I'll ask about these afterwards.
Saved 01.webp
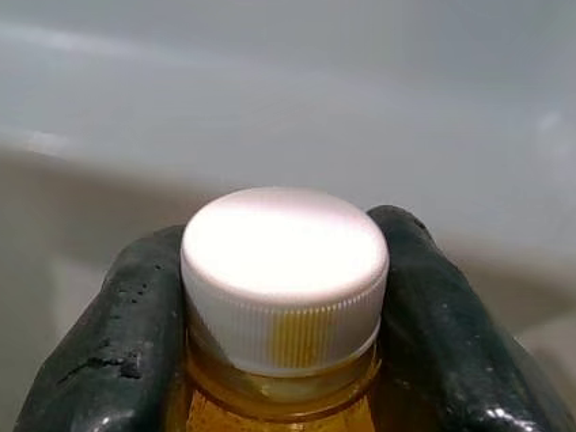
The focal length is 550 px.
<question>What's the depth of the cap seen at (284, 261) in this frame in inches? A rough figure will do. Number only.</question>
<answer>3</answer>
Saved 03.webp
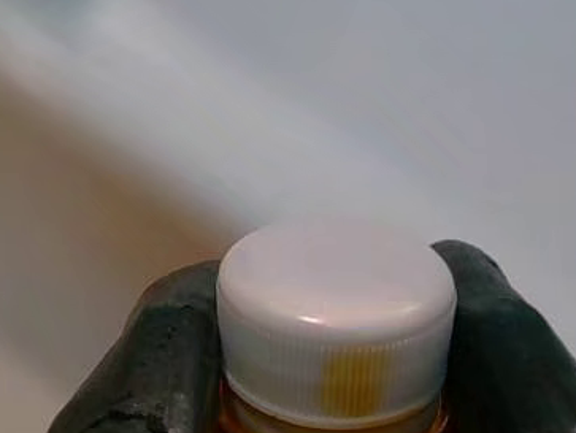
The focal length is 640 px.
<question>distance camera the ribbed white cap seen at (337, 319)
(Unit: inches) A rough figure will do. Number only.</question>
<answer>3</answer>
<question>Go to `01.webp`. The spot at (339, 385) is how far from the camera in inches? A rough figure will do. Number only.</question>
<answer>3</answer>
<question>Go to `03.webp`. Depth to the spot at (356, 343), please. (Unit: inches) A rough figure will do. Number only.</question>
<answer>3</answer>
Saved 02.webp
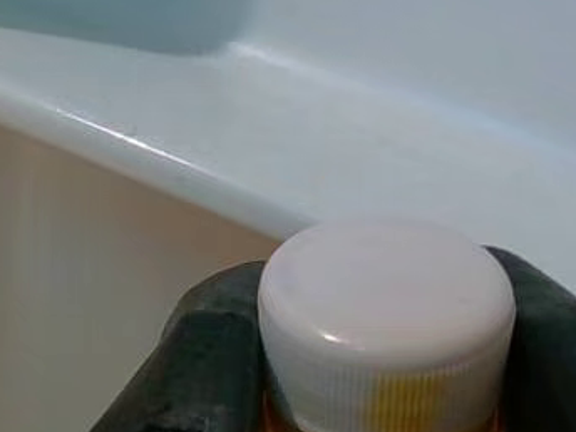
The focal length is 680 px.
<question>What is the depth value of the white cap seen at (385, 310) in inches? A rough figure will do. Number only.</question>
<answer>3</answer>
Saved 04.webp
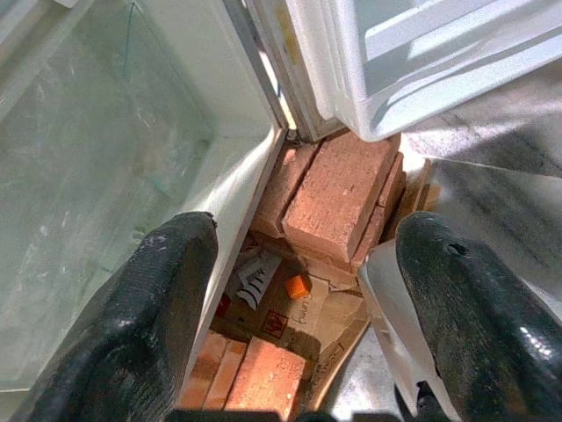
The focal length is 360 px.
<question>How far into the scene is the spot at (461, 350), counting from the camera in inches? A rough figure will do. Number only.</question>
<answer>3</answer>
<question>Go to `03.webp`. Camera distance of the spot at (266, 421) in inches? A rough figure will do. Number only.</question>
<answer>3</answer>
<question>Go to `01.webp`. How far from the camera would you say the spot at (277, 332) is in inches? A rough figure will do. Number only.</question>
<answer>3</answer>
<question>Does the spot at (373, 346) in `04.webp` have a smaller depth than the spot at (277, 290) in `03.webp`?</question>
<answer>nope</answer>
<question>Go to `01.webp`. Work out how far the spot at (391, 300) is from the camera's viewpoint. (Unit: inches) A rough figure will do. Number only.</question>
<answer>3</answer>
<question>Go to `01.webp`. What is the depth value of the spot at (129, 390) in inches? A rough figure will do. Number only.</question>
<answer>2</answer>
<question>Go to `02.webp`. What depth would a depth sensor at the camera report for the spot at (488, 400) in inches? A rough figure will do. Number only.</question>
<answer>3</answer>
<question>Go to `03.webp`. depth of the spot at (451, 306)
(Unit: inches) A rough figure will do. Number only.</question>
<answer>3</answer>
